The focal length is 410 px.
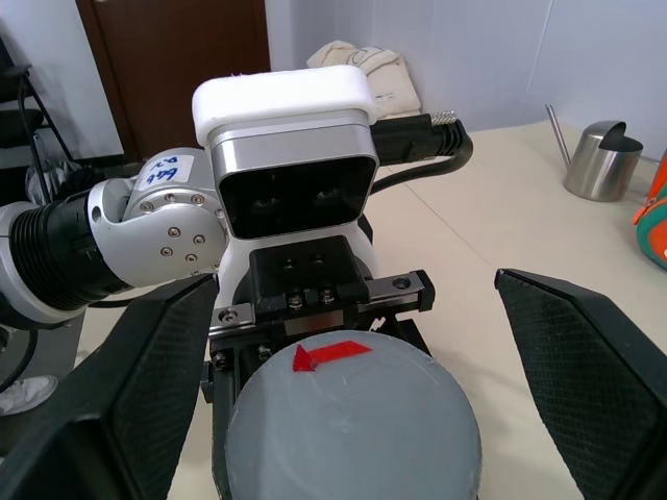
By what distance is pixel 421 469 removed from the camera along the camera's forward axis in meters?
0.072

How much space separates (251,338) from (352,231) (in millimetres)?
54

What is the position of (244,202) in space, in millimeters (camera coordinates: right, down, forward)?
(-23, -14, 114)

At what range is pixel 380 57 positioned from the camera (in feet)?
3.936

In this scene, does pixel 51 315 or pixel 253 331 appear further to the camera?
pixel 51 315

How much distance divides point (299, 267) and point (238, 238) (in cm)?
2.3

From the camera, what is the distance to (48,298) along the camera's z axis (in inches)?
8.38

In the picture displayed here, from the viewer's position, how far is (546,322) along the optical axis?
82 millimetres

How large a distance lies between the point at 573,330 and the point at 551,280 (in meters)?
0.016

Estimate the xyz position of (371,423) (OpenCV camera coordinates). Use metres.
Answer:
(0.008, 0.033, 0.078)

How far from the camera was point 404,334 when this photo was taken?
148mm

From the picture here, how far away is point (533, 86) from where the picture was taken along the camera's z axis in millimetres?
804

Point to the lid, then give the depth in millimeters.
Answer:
[353, 422], 78 millimeters

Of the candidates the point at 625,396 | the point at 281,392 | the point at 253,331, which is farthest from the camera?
the point at 253,331

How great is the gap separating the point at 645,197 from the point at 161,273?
0.631 meters

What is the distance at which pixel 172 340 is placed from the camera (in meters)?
0.074

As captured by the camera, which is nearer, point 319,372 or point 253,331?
point 319,372

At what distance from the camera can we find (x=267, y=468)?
0.074m
